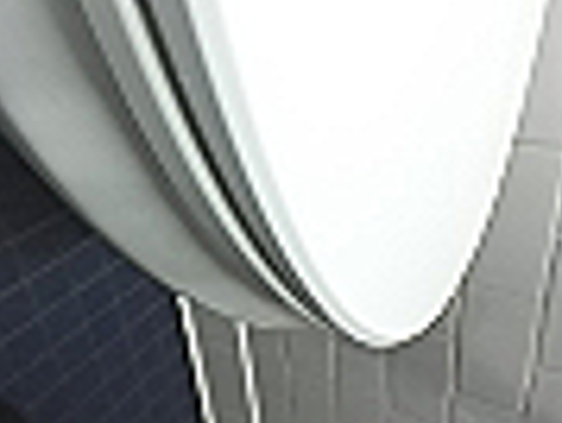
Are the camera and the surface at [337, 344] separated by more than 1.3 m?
No
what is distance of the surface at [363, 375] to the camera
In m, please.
Estimated at 0.753 m.
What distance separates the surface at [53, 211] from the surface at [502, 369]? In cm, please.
I'd say 54.7 cm.
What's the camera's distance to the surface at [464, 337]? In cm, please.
Around 63.9 cm.
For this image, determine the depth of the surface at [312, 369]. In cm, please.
About 80.0 cm from the camera.
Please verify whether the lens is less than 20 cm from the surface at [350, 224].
No
